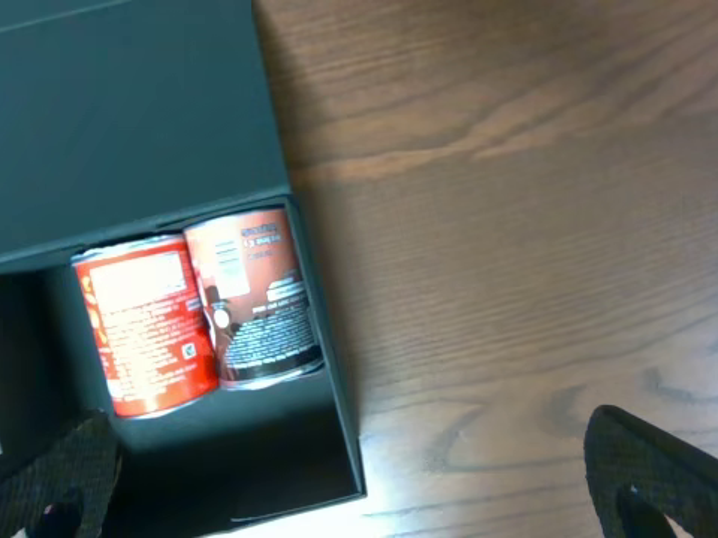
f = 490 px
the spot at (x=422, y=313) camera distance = 14.0in
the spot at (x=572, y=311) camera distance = 14.3in
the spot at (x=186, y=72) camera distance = 11.6in
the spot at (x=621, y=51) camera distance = 13.9in
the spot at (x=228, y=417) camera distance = 13.8in
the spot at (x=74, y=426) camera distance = 3.2in
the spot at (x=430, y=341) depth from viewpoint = 14.1in
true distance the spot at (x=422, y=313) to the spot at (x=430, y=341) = 0.9in
